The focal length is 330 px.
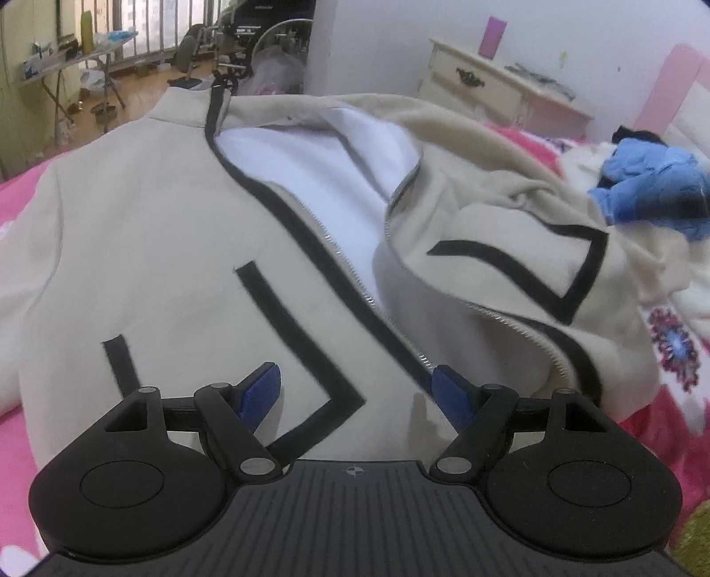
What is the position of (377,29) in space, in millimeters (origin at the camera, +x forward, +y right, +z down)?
(933, 76, -960)

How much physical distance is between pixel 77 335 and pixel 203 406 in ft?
0.428

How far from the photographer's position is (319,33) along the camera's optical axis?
100.4cm

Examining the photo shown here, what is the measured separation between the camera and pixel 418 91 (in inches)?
46.44

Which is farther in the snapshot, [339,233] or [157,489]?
[339,233]

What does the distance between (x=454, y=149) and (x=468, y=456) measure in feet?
1.061

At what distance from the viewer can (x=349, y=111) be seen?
28.7 centimetres

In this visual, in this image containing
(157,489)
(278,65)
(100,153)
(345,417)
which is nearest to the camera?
(157,489)

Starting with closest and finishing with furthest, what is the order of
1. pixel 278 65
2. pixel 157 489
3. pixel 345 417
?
pixel 157 489 → pixel 345 417 → pixel 278 65

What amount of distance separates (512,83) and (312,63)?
2.694ft

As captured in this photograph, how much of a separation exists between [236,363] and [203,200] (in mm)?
134

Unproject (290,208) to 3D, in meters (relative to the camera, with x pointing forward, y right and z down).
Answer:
(0.232, -0.048, -0.061)

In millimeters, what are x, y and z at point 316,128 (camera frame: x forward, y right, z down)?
(313, -42, -169)

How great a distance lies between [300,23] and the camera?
108.6 cm

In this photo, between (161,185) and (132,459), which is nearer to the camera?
(132,459)

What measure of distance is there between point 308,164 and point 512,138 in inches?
14.84

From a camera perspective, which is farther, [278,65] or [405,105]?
[278,65]

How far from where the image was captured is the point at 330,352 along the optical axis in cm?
18.4

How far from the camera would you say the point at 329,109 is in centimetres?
29.8

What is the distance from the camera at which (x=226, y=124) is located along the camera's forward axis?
11.63 inches

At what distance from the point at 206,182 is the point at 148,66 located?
252.5cm

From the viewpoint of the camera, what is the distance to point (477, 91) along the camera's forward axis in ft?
2.759

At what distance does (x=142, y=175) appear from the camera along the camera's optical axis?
0.721 ft
